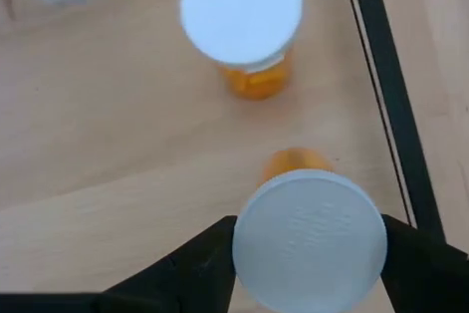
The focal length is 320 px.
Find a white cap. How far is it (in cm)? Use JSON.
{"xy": [310, 243], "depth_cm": 8.5}
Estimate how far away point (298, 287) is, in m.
0.09
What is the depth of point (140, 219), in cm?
18.0
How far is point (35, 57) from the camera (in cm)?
18.5
